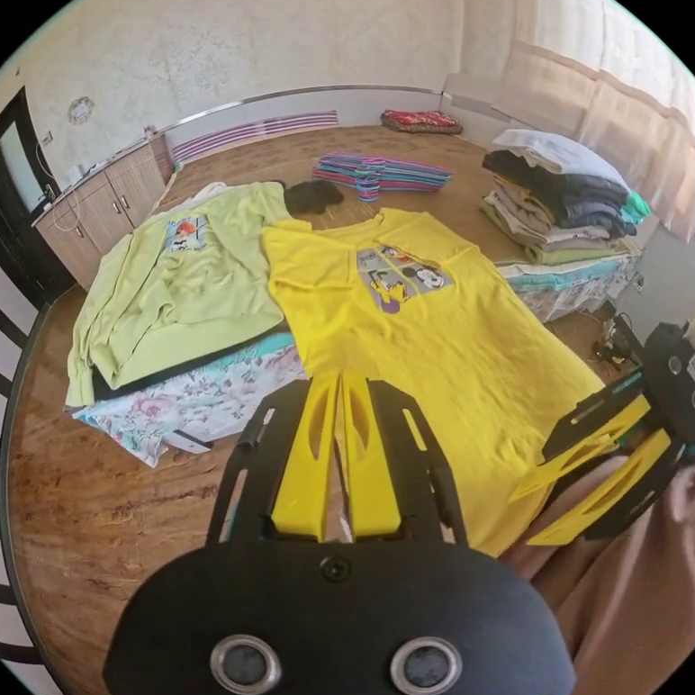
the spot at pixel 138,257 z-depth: 55.8 centimeters.
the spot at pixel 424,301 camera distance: 48.6 centimeters.
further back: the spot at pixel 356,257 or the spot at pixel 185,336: The spot at pixel 356,257.
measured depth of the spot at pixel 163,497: 77.8 centimeters.
